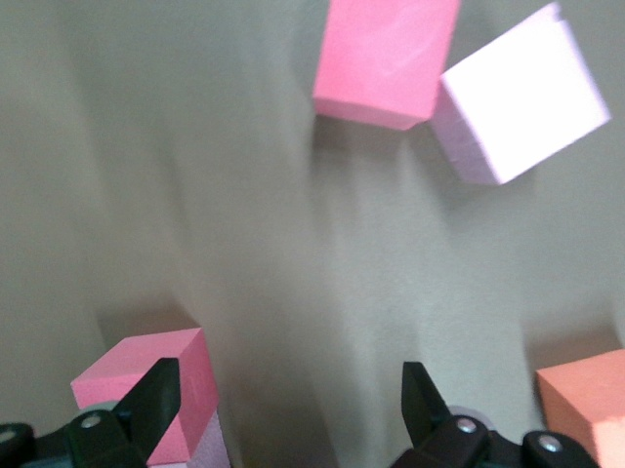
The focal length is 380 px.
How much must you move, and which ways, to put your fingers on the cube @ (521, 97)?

0.110 metres to the right, 0.128 metres up, 0.029 metres forward

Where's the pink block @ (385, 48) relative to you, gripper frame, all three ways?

0.044 metres to the right, 0.151 metres up, 0.029 metres forward

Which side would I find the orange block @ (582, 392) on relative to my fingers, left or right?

right

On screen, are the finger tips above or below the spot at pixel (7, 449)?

above

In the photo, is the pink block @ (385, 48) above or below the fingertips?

above

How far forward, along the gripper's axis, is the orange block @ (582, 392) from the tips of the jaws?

0.069 metres

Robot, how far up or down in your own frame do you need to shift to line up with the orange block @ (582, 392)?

0.042 metres down

